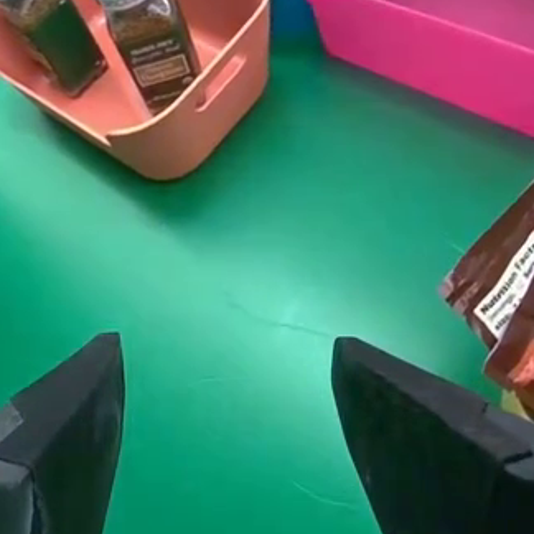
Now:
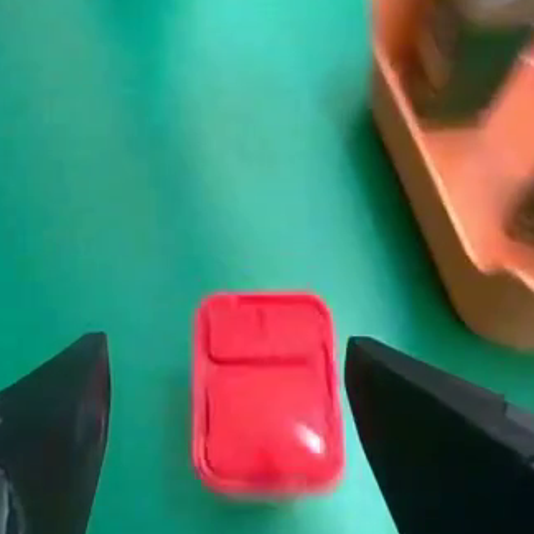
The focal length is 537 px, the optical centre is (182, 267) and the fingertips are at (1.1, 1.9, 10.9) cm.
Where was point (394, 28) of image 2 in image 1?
[7, 57]
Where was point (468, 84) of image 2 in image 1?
[69, 55]
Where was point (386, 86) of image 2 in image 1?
[24, 91]
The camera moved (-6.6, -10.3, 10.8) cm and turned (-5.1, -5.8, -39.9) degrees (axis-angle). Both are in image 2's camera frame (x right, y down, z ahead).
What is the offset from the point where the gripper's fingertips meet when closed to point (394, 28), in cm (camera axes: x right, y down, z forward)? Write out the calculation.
In image 1: (7, 57)
Lens distortion: small
Without the rotation = (7, 57) rotated by (5.1, 5.8, 39.9) degrees = (250, -42)
Parallax in x = 250 - 394 = -144 px
Pixels from centre = 250 - 182 = 68 px
Depth = (focal length * move right - pixels from centre * move ahead) / parallax = (537 * (-6.6) - 68 * 10.8) / (-144) = (-3544.2 - 734.4) / (-144) = -4278.6 / (-144) = 29.7 cm
Right of the camera ≈ 11.8 cm
Down from the camera ≈ -13.4 cm
Offset = (right, down, depth) - fingertips = (11.8, -13.4, 29.7) - (1.1, 1.9, 10.9) = (10.7, -15.3, 18.8) cm
If I closed now, would that point be between the fingertips? no
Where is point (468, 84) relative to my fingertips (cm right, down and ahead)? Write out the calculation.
In image 1: (69, 55)
Lens distortion: small
Without the rotation = (69, 55) rotated by (5.1, 5.8, 39.9) degrees = (301, -5)
Parallax in x = 301 - 468 = -167 px
Pixels from centre = 301 - 182 = 119 px
Depth = (focal length * move right - pixels from centre * move ahead) / parallax = (537 * (-6.6) - 119 * 10.8) / (-167) = (-3544.2 - 1285.2) / (-167) = -4829.4 / (-167) = 28.9 cm
Right of the camera ≈ 15.6 cm
Down from the camera ≈ -10.0 cm
Offset = (right, down, depth) - fingertips = (15.6, -10.0, 28.9) - (1.1, 1.9, 10.9) = (14.5, -11.9, 18.0) cm
If I closed now, would that point be between the fingertips? no
